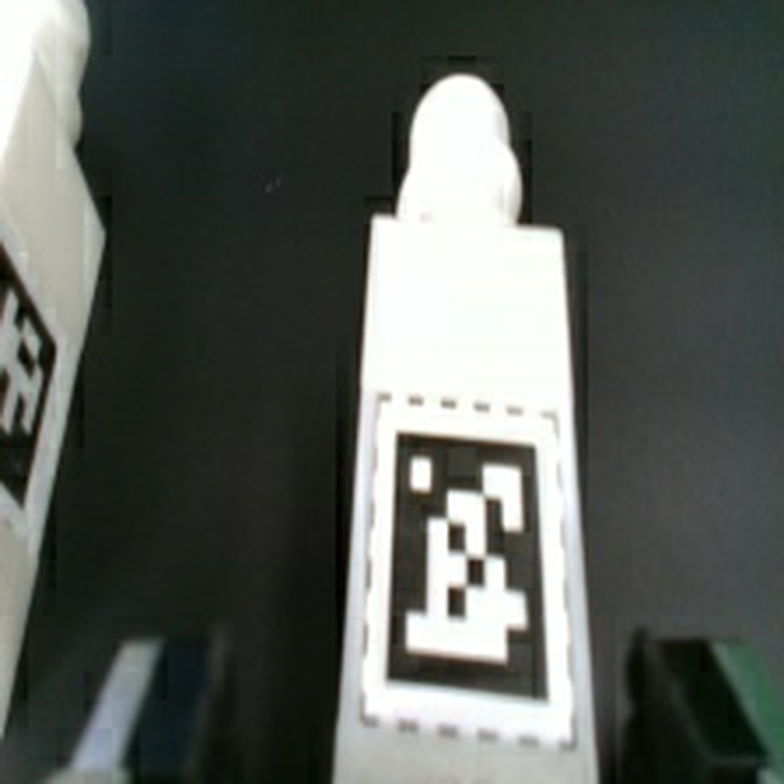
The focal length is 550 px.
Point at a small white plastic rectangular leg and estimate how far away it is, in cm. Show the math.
Location: (463, 386)
Edges: (358, 430), (572, 430)
Size in pixels = 572 - 358 = 214 px
Actual size: about 3.0 cm
Depth = focal length * actual size / size in pixels = 550 * 3.0 / 214 = 7.7 cm
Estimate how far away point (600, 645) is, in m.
0.099
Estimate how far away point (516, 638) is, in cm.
6.8
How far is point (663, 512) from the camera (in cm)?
10.7
